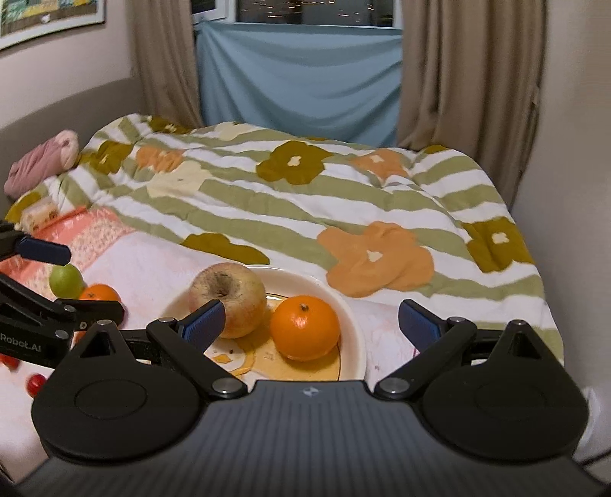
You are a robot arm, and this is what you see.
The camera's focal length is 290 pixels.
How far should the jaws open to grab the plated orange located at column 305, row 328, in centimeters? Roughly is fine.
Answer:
Probably around 6 cm.
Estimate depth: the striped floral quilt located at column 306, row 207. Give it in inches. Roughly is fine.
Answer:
Maybe 31 in.
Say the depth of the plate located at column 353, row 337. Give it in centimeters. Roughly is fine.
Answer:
Roughly 24 cm.
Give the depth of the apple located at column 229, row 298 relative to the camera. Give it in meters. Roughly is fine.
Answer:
0.23 m or so.
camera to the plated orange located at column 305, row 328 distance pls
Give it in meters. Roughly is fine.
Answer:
0.23 m.
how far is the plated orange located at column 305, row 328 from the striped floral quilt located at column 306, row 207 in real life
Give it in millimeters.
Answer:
That's roughly 582 mm.
